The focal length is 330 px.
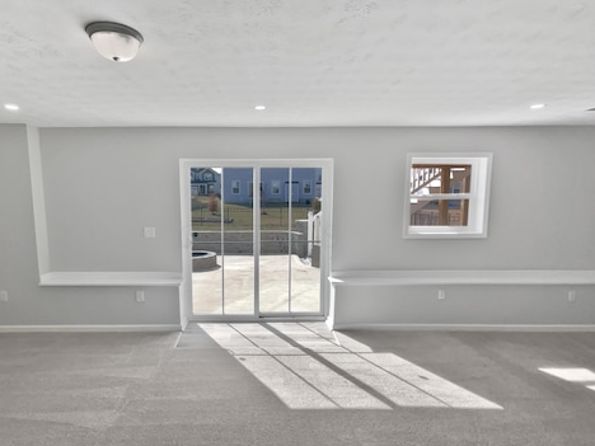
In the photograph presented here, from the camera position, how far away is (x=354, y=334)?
13.2 feet

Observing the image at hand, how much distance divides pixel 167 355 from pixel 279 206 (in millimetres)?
2148

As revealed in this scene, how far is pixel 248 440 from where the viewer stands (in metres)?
2.16

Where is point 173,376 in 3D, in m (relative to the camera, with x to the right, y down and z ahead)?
(-1.15, 1.41, 2.88)

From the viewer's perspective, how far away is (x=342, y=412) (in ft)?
8.36

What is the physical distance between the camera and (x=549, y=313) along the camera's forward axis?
4.36 m

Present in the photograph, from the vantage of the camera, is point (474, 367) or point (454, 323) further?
point (454, 323)

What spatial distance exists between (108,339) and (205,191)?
209 centimetres

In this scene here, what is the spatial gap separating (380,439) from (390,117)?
293cm

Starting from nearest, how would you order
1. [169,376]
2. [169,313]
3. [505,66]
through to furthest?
[505,66], [169,376], [169,313]

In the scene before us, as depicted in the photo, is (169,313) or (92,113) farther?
(169,313)

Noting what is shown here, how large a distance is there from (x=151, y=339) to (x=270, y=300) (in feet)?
5.24

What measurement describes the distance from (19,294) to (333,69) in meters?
4.19

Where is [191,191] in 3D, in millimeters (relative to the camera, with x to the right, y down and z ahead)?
(-1359, -393, 4076)

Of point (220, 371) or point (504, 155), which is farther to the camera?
point (504, 155)

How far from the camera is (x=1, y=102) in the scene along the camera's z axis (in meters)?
2.60

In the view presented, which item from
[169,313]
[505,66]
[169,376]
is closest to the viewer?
[505,66]

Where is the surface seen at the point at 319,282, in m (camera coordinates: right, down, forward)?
(0.26, 0.80, 4.42)

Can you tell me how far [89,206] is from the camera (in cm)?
379

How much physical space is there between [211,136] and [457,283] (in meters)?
3.41

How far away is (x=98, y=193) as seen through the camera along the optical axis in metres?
3.80

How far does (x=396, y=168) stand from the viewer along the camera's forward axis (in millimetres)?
4249

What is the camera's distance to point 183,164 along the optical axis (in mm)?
3967
